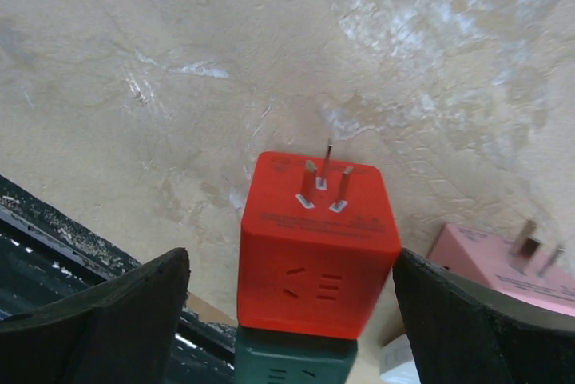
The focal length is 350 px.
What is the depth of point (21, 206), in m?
0.210
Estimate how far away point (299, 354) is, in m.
0.155
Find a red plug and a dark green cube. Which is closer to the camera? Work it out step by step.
Red plug: pixel (319, 248), depth ≈ 12.5 cm
Dark green cube: pixel (279, 358), depth ≈ 15.5 cm
Compare the depths: 12.5 < 15.5
Closer to the camera: red plug
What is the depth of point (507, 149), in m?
0.178
